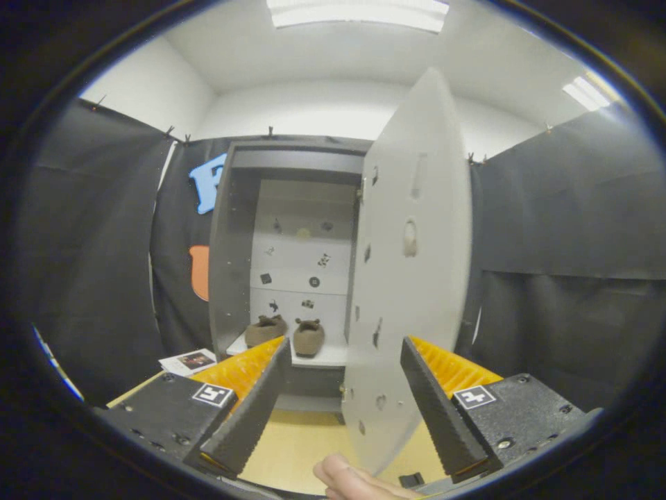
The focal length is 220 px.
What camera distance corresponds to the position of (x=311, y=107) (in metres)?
1.120

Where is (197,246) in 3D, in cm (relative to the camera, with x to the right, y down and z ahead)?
(-66.7, -1.9, 95.1)

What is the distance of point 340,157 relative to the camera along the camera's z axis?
540 millimetres

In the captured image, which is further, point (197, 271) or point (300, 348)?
point (197, 271)

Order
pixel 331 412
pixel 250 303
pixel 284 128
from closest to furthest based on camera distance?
pixel 331 412 → pixel 250 303 → pixel 284 128

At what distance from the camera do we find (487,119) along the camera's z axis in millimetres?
1027

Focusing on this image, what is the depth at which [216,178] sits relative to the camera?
0.961 metres

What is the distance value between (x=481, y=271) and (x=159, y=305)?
1.723 m

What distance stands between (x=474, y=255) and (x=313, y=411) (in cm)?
104.6

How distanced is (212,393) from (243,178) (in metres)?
0.681

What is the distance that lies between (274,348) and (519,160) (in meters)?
1.204

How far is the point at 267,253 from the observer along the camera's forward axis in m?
0.773

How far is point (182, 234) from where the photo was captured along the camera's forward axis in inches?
37.00

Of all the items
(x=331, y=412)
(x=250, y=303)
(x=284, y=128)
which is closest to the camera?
(x=331, y=412)

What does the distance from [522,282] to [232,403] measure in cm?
108.5

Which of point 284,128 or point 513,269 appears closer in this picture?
point 513,269

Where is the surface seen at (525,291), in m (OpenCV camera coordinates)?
(0.828, 0.204, 0.676)

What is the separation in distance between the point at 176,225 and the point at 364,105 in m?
1.356

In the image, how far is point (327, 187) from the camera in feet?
2.634

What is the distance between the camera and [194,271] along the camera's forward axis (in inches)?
36.88

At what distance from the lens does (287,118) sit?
3.652 feet

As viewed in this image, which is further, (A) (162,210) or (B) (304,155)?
(A) (162,210)

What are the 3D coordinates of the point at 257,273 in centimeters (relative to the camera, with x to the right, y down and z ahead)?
(-27.3, 9.7, 76.5)
